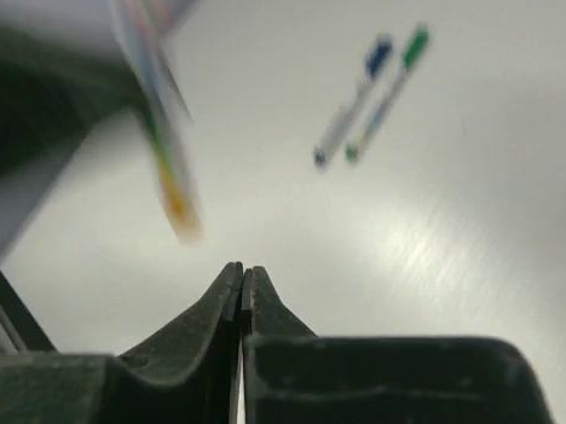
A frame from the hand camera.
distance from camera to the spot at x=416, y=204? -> 35.8 cm
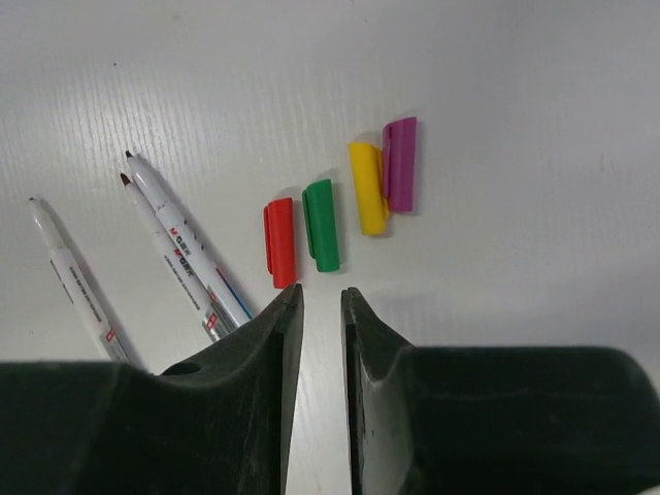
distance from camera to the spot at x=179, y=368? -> 7.3 cm
